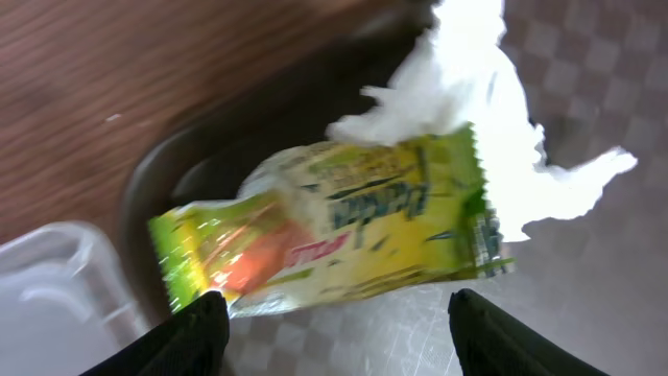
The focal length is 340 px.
Input: Sideways adjustment for the snack wrapper at pixel 370,224, in inches?
Output: right by 0.4 inches
Input: Lateral offset direction of the black tray at pixel 195,167 relative to the TCP: left or right?
Output: left
Input: Is the snack wrapper at pixel 370,224 still farther away than 1 inch along the line the tool tip is pointing? Answer yes or no.
Output: no
Input: fingertips to the black tray at pixel 195,167, forward component along the gripper's axis only, in inches?
Output: 2.3 inches
Input: the move, not forward, that aims the claw at the white tissue at pixel 455,87, in inches?
Output: right by 1.4 inches and up by 2.2 inches
Input: Tool frame: the snack wrapper at pixel 370,224's up/down offset from the tool axis, in inches?
Output: up by 0.8 inches
Input: camera image wise should i go up or down to be aiming at the black tray at pixel 195,167
Output: up
